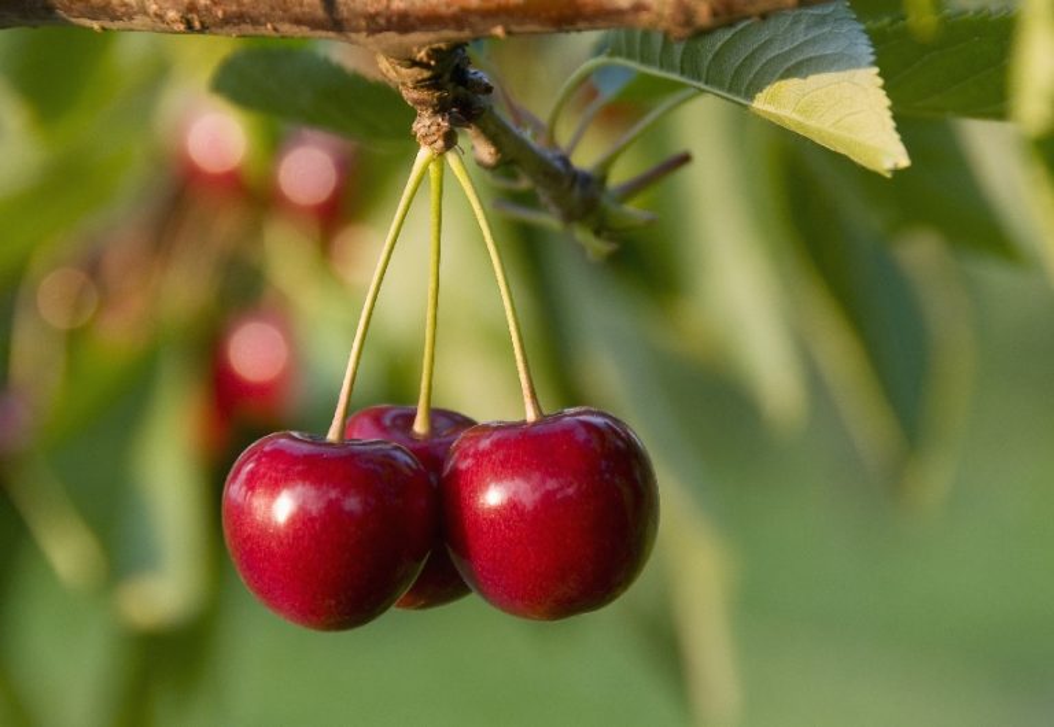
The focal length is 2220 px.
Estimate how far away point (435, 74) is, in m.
0.246
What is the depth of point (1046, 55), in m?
0.205
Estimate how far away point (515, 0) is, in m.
0.219
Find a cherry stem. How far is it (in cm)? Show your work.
Position in the image: (375, 290)
Edge pixels: (331, 441), (424, 147)
Size in pixels = √((424 − 331)² + (441 − 147)²) = 308 px
Actual size ≈ 3.6 cm
Depth = focal length × actual size / size in pixels = 2220 × 3.6 / 308 = 25.9 cm
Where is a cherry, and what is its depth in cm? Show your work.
Position in the image: (549, 512)
Edge pixels: (448, 531), (656, 493)
Size in pixels = √((656 − 448)² + (531 − 493)²) = 211 px
Actual size ≈ 2.5 cm
Depth = focal length × actual size / size in pixels = 2220 × 2.5 / 211 = 26.3 cm
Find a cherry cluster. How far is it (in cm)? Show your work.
Position in the image: (441, 497)
Edge pixels: (223, 513), (655, 484)
Size in pixels = √((655 − 223)² + (513 − 484)²) = 433 px
Actual size ≈ 5.1 cm
Depth = focal length × actual size / size in pixels = 2220 × 5.1 / 433 = 26.1 cm
